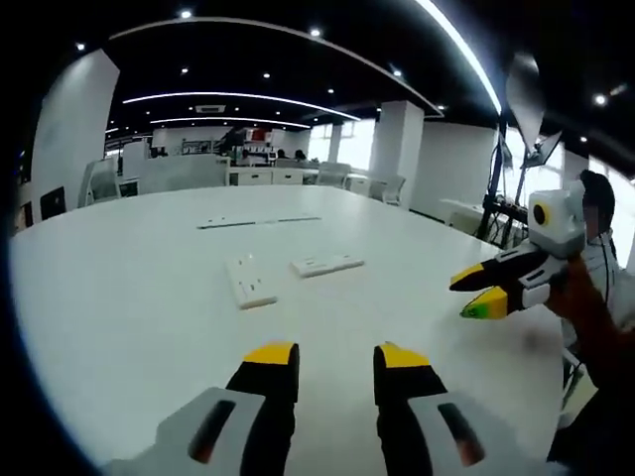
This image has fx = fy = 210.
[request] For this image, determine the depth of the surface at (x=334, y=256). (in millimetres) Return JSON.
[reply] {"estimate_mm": 323}
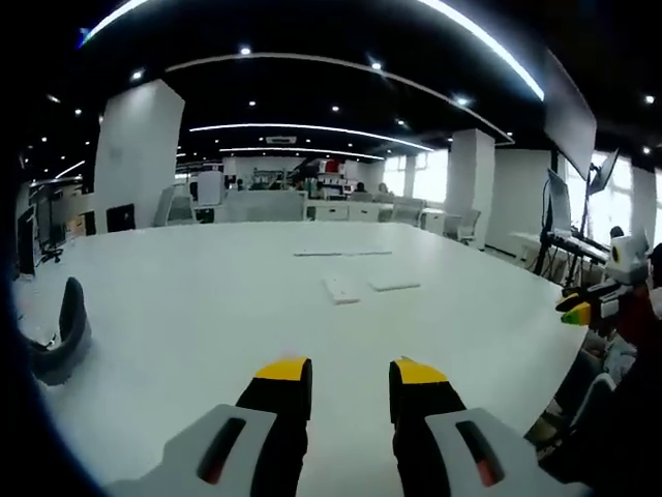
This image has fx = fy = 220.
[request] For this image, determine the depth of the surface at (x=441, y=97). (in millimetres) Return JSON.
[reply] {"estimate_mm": 2512}
